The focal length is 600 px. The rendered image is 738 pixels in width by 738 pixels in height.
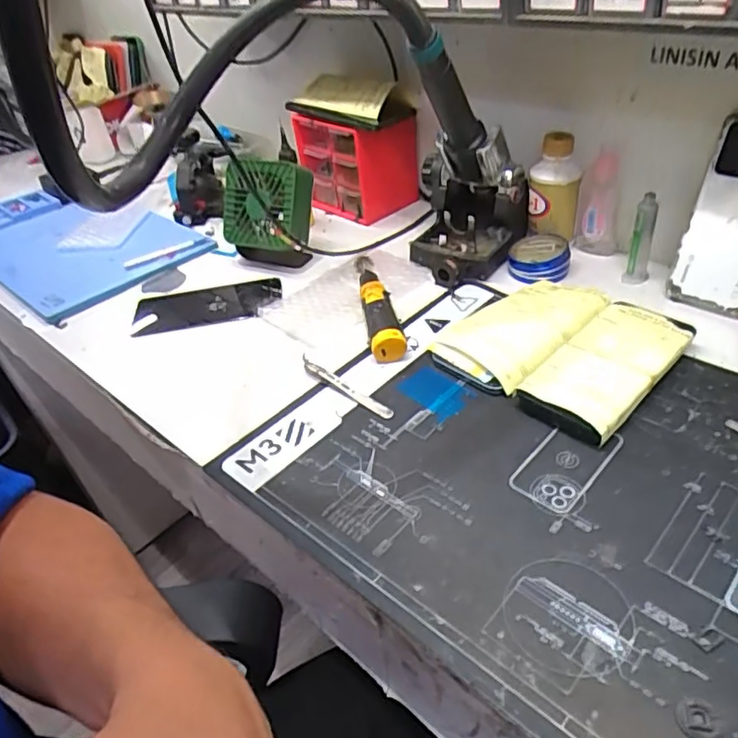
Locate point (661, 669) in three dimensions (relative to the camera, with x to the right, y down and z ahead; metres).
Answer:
(0.155, 0.159, 0.305)

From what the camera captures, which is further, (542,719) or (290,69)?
(290,69)

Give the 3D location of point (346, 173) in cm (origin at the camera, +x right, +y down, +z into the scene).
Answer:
(-2.6, -23.2, 71.6)

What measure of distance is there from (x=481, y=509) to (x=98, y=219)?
62.3 cm

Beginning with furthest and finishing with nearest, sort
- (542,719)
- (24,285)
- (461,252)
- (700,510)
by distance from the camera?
(24,285) > (461,252) > (700,510) > (542,719)

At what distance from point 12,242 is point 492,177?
600 millimetres

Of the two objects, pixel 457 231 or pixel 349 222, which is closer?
pixel 457 231

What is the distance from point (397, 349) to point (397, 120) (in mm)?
313

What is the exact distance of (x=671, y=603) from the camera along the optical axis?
0.333m

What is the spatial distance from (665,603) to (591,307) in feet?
0.896

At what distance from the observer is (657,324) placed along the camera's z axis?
19.71 inches

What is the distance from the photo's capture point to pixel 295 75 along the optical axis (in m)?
0.785

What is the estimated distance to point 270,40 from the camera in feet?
2.321

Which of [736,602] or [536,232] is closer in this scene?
[736,602]

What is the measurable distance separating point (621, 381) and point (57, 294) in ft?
1.894

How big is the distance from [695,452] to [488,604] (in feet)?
0.639

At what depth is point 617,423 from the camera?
1.399ft

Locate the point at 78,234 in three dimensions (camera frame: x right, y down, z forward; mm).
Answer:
(-358, -165, 753)

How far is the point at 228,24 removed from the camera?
707 millimetres

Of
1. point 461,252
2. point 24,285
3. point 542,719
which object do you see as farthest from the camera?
point 24,285

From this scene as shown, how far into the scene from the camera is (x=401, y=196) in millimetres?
776

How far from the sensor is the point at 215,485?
0.462 meters

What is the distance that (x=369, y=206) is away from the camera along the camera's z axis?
0.799 meters
